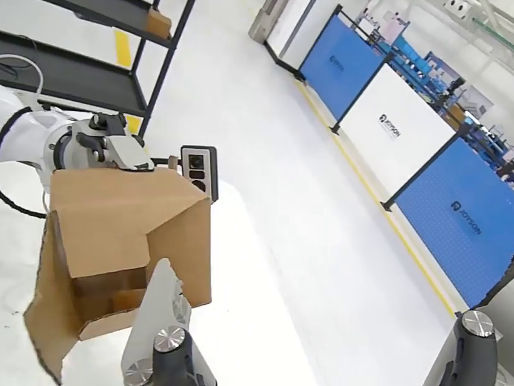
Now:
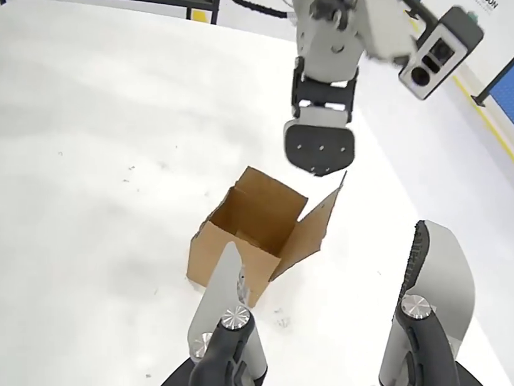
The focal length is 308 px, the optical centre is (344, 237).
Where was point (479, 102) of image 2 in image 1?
[387, 208]
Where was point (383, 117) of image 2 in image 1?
[299, 217]
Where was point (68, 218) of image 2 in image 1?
out of view
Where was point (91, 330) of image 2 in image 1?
out of view
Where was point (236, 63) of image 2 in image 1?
hidden
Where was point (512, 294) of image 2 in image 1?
out of view
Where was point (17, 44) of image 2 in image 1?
out of view
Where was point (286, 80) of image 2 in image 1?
hidden
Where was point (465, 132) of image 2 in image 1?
[373, 233]
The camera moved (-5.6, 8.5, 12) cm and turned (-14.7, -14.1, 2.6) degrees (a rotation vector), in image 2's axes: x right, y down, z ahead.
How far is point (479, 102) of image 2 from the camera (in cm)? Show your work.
Match in image 1: (387, 208)
Lens distortion: too large to triangulate
Estimated depth ≈ 258.1 cm
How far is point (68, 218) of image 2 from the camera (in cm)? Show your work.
Match in image 1: out of view, so can't triangulate
Estimated depth ≈ 31.0 cm
